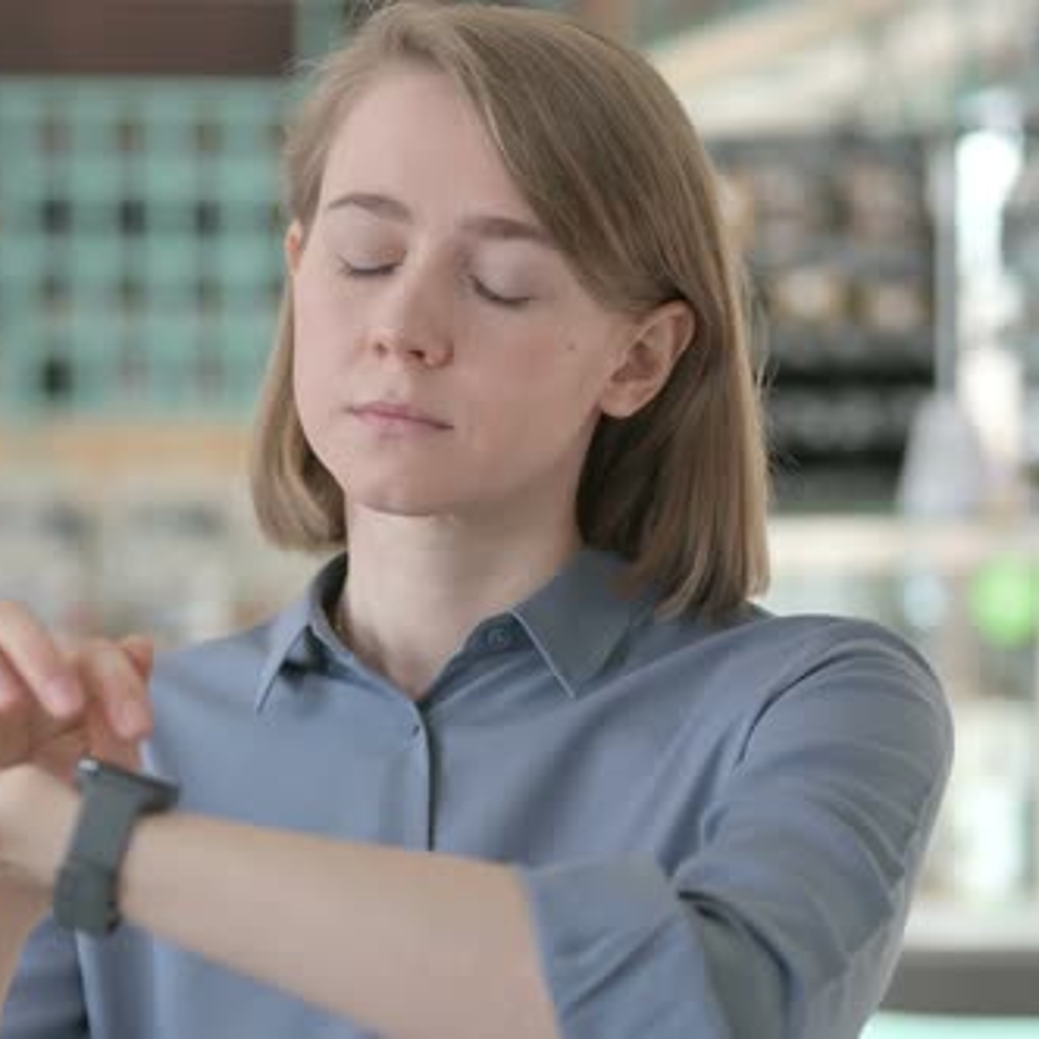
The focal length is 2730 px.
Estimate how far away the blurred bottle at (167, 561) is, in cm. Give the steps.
Edges: (167, 496), (167, 644)
True size ≈ 27.8 cm
Apparent size = 644 - 496 = 148 px
Depth = focal length * true size / apparent size = 2730 * 27.8 / 148 = 512.8 cm
